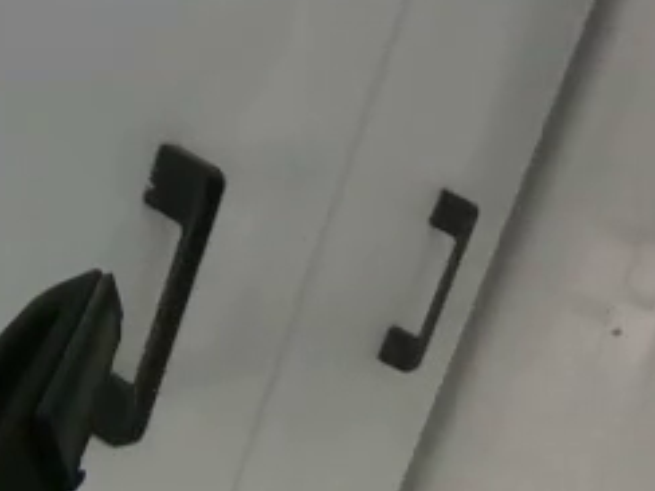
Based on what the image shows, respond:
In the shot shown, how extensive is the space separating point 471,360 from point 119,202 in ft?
1.148

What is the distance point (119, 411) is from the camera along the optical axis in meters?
0.316

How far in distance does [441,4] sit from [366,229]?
10.1 centimetres

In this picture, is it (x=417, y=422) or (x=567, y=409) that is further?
(x=567, y=409)

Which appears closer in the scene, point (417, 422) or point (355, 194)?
point (355, 194)

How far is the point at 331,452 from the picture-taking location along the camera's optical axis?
0.452 metres

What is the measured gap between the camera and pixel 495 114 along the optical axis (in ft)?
1.503

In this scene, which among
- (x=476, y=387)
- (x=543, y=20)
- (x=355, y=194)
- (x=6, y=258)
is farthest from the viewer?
(x=476, y=387)

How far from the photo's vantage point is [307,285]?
15.05 inches

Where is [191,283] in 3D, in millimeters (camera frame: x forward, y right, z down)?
(311, -46, 14)

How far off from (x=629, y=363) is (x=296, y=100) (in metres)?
0.416

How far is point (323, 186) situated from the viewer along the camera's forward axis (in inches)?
14.37

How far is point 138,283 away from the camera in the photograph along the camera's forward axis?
30.6 centimetres

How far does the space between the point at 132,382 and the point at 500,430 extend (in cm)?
44.7

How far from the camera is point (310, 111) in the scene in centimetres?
34.3

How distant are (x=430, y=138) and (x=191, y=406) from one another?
0.166m

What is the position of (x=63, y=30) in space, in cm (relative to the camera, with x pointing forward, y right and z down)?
(25.2, -7.0, -5.7)

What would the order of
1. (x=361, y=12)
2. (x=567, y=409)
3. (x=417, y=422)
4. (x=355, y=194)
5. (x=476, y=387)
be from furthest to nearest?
(x=567, y=409)
(x=476, y=387)
(x=417, y=422)
(x=355, y=194)
(x=361, y=12)

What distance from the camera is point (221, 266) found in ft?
1.097

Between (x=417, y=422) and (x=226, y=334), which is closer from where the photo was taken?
(x=226, y=334)

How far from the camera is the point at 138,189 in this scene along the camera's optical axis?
0.291 m

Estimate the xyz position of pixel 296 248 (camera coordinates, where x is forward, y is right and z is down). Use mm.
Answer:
(365, -11, 2)

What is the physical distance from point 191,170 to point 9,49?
0.231 ft
